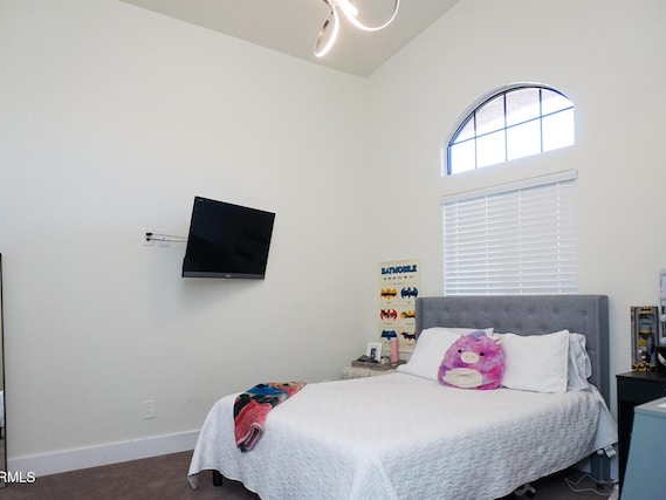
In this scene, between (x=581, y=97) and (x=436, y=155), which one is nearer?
(x=581, y=97)

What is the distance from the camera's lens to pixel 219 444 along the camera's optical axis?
2.80 m

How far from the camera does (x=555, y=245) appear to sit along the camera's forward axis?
3378 millimetres

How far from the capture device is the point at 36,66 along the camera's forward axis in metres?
3.29

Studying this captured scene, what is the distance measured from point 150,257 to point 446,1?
3.13 metres

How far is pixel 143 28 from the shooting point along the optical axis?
370cm

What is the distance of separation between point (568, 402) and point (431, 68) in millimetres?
2922

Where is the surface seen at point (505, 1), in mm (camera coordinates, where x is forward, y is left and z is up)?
(3708, -1304, 1882)

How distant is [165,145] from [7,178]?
1.09 meters

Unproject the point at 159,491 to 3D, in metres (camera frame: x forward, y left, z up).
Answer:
(2.88, 1.03, -1.43)

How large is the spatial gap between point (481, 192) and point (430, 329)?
3.74ft

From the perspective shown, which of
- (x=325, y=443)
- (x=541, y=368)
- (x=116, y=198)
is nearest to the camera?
(x=325, y=443)

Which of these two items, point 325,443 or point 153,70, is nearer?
point 325,443

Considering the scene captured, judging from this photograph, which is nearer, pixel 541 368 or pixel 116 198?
pixel 541 368

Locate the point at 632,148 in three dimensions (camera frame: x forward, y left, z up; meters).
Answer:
(2.96, -1.81, 0.61)

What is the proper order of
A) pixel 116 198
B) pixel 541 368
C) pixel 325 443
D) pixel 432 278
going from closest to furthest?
pixel 325 443 → pixel 541 368 → pixel 116 198 → pixel 432 278

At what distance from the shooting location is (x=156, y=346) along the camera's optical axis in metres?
3.62

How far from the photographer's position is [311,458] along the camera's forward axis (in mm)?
2089

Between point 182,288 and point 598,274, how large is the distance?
2939 millimetres

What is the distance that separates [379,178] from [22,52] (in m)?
3.05

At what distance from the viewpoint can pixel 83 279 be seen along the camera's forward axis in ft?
11.1

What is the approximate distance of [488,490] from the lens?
2199mm

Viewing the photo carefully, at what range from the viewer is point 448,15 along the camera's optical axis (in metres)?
4.13
